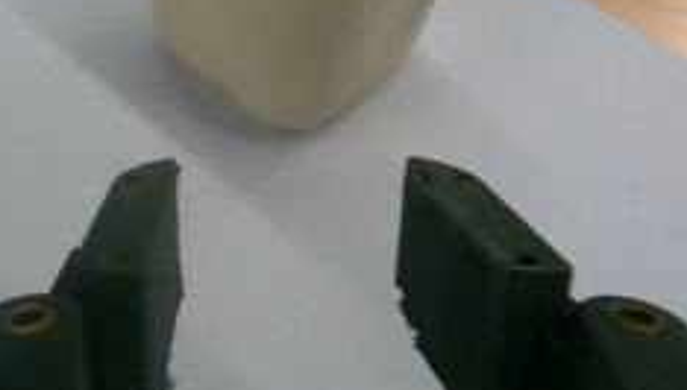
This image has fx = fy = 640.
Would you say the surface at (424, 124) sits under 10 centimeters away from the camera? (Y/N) N
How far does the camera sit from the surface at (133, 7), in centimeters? 24.3 centimeters
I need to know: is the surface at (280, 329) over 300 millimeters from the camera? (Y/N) N
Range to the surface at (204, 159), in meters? 0.211 meters
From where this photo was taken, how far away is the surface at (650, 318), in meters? 0.076 meters
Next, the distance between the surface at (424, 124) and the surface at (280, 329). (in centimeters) 9.4 centimeters
